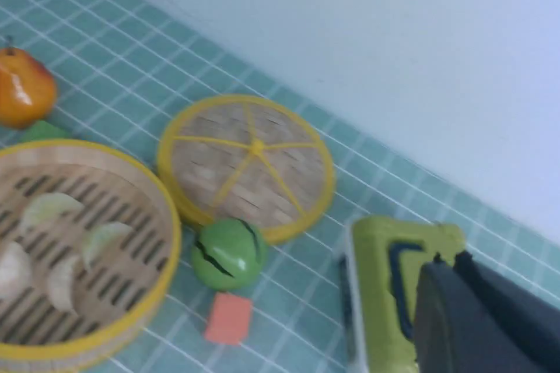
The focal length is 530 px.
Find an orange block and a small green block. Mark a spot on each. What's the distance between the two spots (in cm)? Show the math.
Orange block: pixel (227, 327), depth ≈ 45.6 cm
Small green block: pixel (43, 132), depth ≈ 53.5 cm
Offset in the image plane ≈ 25.5 cm
Depth offset = 53.5 - 45.6 = 7.9 cm
Distance = √(offset in the image plane² + depth offset²) = √(25.5² + 7.9²) = 26.7 cm
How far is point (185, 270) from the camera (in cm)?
50.6
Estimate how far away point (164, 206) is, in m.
0.49
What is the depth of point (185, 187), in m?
0.53
